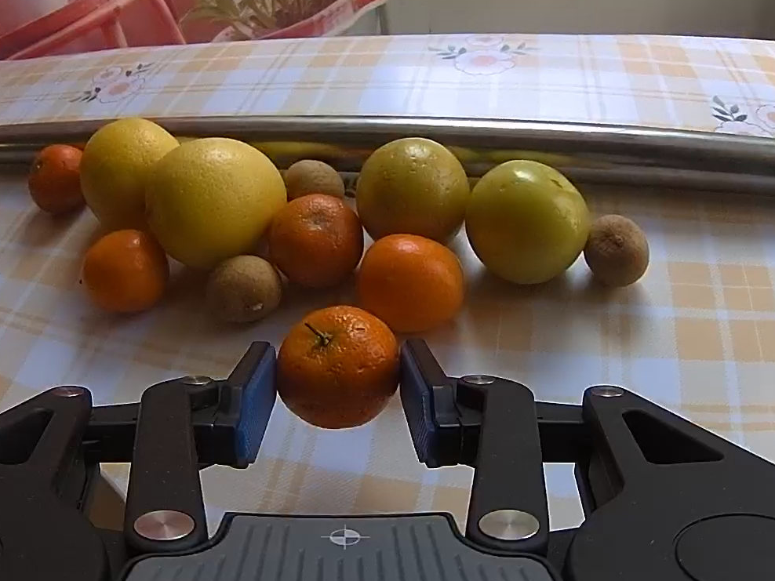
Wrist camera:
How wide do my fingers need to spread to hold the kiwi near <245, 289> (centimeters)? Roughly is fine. 3 centimeters.
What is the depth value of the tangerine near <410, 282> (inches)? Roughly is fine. 8 inches.
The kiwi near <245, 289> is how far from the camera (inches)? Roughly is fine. 9 inches.
